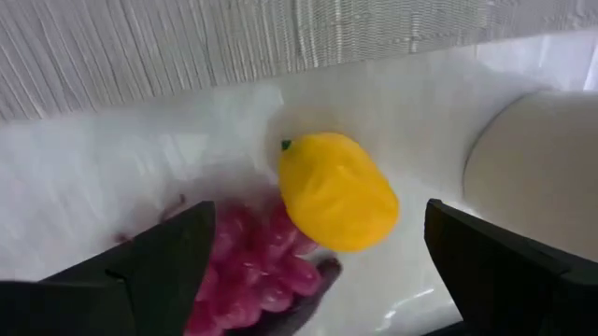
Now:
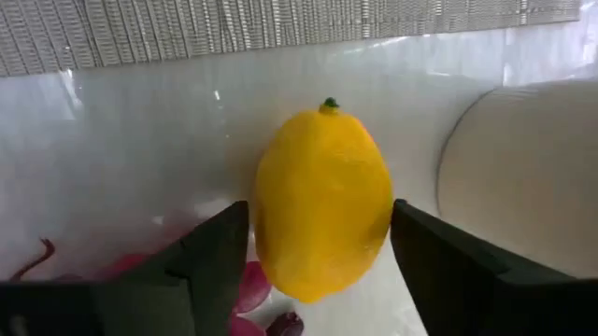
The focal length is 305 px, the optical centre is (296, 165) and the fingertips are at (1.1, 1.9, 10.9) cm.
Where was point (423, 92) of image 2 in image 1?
[462, 93]
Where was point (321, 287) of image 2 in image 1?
[357, 241]
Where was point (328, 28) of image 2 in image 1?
[380, 47]
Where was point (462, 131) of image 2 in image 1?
[493, 131]
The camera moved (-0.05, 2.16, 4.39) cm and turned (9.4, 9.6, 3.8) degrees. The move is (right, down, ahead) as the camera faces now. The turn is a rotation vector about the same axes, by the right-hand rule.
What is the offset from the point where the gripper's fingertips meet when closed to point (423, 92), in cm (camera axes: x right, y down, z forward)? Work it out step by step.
In image 1: (462, 93)
Lens distortion: small
Corrected for the turn = (462, 93) rotated by (-9.4, -9.6, -3.8) degrees = (395, 139)
Parallax in y = 139 - 92 = 47 px
Pixels from centre = 139 - 165 = -26 px
Depth = (focal length * move down - pixels from centre * move ahead) / parallax = (305 * 2.16 - (-26) * 4.39) / 47 = (658.8 - (-114.14)) / 47 = 772.94 / 47 = 16.4 cm
Right of the camera = (x - centre x) * depth / focal length = (423 - 296) * 16.4 / 305 = 6.8 cm
Down from the camera = (y - centre y) * depth / focal length = (92 - 165) * 16.4 / 305 = -3.9 cm
Offset = (right, down, depth) - fingertips = (6.8, -3.9, 16.4) - (1.1, 1.9, 10.9) = (5.7, -5.8, 5.5) cm
Would the fingertips close on that exact spot? no
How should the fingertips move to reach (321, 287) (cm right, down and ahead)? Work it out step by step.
In image 1: (357, 241)
Lens distortion: small
Corrected for the turn = (357, 241) rotated by (-9.4, -9.6, -3.8) degrees = (314, 292)
Parallax in x = 314 - 321 = -7 px, too small to triangulate
Depth ≈ 9.9 cm
Right of the camera = (x - centre x) * depth / focal length = (321 - 296) * 9.9 / 305 = 0.8 cm
Down from the camera = (y - centre y) * depth / focal length = (287 - 165) * 9.9 / 305 = 4.0 cm
Offset = (right, down, depth) - fingertips = (0.8, 4.0, 9.9) - (1.1, 1.9, 10.9) = (-0.3, 2.1, -1.0) cm
Would the fingertips close on that exact spot? maybe
